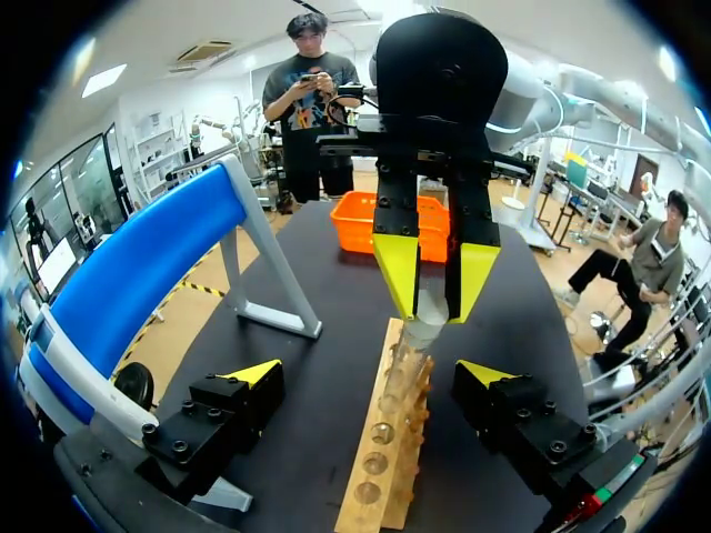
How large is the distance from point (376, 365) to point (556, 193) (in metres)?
4.888

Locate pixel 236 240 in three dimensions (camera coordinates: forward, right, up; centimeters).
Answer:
(28.0, -17.5, 5.1)

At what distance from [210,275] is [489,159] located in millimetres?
2025

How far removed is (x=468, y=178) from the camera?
4.41 inches

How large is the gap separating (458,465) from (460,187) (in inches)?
11.76

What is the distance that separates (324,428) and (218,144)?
5534 millimetres

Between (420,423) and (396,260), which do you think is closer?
(396,260)

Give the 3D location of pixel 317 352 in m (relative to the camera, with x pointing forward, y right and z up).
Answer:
(0.335, -0.074, -0.111)

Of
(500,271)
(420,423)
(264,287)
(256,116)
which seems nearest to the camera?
(420,423)

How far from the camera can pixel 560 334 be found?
33.5cm

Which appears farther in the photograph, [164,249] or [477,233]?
[164,249]

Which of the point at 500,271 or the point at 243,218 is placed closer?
the point at 243,218

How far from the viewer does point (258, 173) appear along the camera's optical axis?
2386mm

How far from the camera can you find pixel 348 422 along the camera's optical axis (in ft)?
0.842

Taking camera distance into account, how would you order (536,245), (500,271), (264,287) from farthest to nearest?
1. (536,245)
2. (500,271)
3. (264,287)

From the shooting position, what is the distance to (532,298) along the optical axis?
0.411 m

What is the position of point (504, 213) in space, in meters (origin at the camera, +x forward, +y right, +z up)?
(2.244, 1.540, 0.719)

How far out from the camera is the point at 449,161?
0.120 meters

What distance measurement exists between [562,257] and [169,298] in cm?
372.3

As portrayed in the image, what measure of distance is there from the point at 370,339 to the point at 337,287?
130 mm

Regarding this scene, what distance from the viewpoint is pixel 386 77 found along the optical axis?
0.087m

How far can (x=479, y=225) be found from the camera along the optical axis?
0.337 ft

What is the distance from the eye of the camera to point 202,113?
3.067m
